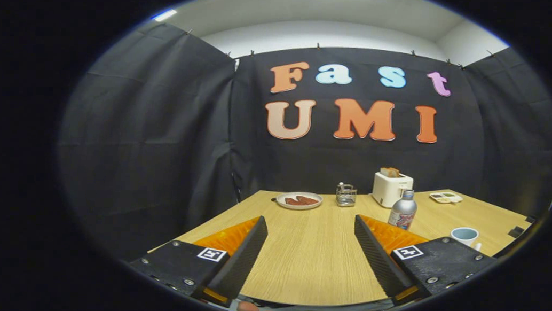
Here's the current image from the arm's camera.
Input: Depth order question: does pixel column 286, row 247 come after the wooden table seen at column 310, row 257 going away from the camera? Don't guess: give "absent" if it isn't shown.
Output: yes
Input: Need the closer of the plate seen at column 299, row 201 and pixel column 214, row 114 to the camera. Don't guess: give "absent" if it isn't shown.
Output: the plate seen at column 299, row 201
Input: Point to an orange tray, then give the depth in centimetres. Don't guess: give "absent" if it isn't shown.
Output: absent
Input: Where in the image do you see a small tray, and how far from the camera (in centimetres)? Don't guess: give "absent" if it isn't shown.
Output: column 446, row 197, 49.2 centimeters
